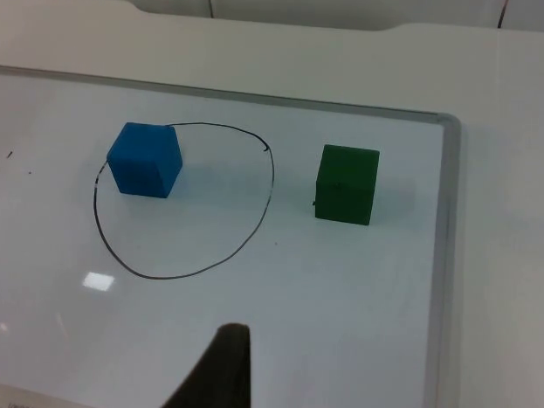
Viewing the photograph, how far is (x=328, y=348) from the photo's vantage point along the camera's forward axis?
0.40 m

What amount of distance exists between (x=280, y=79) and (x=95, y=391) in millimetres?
405

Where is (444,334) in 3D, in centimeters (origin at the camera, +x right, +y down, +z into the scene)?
(13.0, 9.8, 40.2)

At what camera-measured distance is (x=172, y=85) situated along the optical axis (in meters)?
0.64

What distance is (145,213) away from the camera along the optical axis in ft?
1.65

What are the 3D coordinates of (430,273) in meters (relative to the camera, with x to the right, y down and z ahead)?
(0.131, 0.058, 0.438)

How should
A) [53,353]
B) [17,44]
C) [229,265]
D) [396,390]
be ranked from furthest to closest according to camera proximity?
[17,44], [229,265], [53,353], [396,390]

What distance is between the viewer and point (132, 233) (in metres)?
0.49

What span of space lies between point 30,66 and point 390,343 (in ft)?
1.85

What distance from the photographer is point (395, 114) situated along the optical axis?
22.75 inches

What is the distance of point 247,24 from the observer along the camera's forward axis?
72.8 centimetres

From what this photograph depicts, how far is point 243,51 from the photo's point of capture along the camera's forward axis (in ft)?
2.24

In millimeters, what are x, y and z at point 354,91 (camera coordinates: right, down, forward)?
(94, -129, 612)

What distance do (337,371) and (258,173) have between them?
0.22 metres

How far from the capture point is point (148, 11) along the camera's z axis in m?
0.81

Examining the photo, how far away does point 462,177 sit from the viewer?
1.676 feet

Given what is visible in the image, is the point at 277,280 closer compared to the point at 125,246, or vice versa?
the point at 277,280

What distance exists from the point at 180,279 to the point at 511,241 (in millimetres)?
284

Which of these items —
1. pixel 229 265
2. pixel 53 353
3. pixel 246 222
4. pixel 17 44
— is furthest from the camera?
pixel 17 44

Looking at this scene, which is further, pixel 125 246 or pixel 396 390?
pixel 125 246

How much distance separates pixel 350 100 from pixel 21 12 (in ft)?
1.69

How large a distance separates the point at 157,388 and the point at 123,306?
81 millimetres

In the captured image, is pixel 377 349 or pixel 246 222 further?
pixel 246 222
